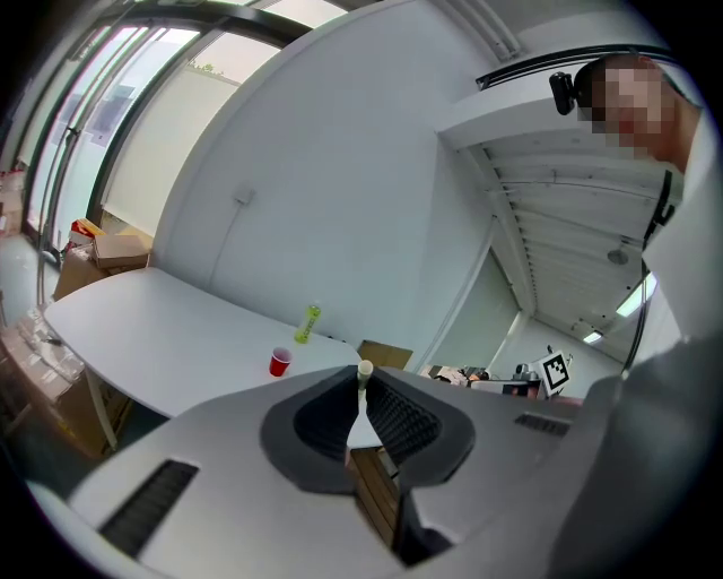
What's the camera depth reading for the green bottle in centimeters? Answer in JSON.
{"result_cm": 69.7}
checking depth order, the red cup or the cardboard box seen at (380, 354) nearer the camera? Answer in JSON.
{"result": "red cup"}
